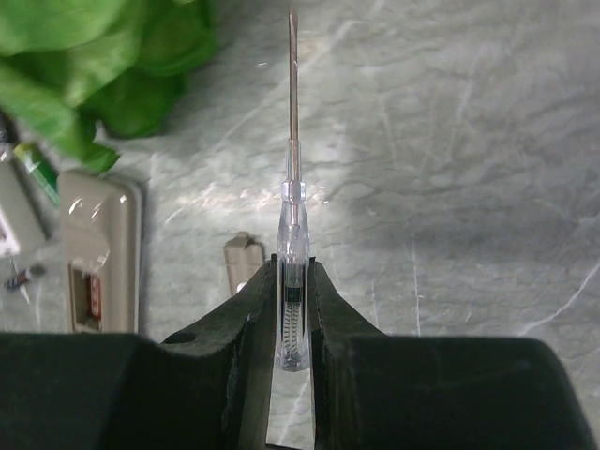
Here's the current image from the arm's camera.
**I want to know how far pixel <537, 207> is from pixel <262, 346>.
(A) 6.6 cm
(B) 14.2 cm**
B

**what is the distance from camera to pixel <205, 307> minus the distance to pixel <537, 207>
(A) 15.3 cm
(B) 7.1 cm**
B

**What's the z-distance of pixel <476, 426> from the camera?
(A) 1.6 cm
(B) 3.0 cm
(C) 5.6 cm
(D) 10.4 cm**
B

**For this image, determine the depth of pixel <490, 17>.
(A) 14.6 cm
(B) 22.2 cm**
A

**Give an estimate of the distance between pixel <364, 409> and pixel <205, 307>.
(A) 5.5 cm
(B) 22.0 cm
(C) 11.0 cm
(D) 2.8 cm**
B

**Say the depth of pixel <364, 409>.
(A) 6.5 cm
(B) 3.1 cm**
B

